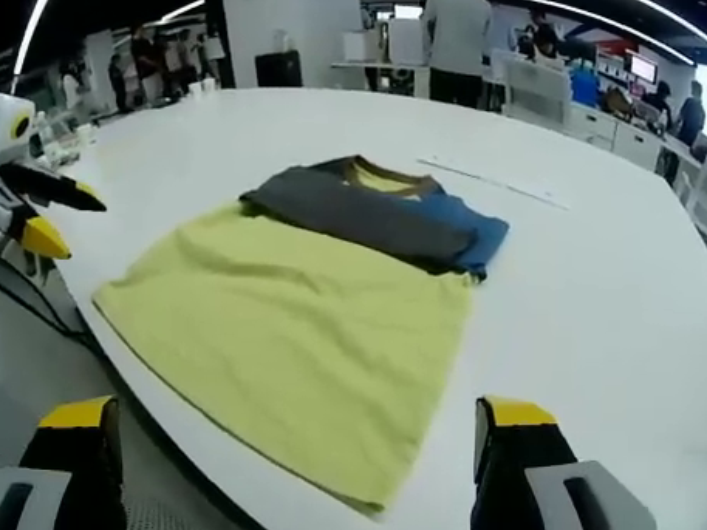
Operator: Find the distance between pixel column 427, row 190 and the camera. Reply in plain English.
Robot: 47.5 cm or so.
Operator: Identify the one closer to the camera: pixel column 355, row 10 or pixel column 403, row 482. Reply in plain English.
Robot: Going with pixel column 403, row 482.
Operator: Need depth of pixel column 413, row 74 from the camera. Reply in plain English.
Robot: Approximately 222.7 cm.
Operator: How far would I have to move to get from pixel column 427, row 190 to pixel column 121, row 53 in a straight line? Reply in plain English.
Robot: It comes to 633.0 cm.
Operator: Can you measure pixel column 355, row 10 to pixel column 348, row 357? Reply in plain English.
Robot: About 372.4 cm.
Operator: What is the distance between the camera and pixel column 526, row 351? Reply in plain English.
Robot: Around 26.3 cm.
